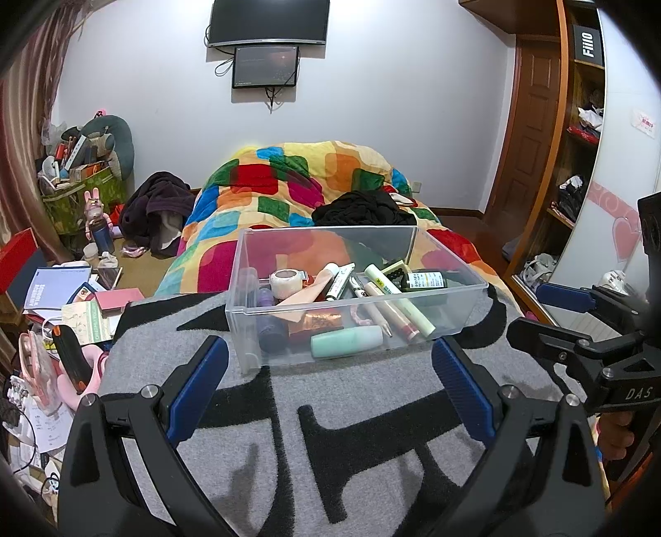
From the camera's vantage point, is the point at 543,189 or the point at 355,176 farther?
the point at 543,189

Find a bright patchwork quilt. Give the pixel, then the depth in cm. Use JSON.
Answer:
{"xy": [289, 182], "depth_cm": 79.9}

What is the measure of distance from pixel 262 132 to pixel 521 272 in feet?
6.28

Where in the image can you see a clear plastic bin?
(248, 331)

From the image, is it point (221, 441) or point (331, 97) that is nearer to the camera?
point (221, 441)

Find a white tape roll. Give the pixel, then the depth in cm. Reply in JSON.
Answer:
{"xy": [286, 282], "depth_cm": 28.2}

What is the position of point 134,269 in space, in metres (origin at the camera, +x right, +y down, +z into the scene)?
(-0.685, 0.008, 0.688)

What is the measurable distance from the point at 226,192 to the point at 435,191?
6.218 feet

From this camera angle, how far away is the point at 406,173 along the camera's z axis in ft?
6.23

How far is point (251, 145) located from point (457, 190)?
5.975ft

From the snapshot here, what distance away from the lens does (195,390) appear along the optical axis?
0.237 feet

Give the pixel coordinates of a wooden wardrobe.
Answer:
(570, 145)

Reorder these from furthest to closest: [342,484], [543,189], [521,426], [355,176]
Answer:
[543,189]
[355,176]
[342,484]
[521,426]

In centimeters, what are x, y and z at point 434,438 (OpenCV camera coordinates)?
(8.3, 13.9, 15.8)

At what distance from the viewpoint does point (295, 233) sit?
0.32 metres

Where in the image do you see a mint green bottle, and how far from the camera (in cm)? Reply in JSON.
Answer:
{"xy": [347, 341], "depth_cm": 21.9}

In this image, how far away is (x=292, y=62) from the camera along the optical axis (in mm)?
1156

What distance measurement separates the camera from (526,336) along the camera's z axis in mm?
103

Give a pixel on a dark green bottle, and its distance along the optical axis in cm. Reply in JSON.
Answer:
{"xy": [426, 281], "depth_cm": 28.2}

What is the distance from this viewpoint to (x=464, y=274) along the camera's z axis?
0.879ft

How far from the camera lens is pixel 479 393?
0.217 feet

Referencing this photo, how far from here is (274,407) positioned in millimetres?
182

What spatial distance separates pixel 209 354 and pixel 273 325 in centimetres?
10.0
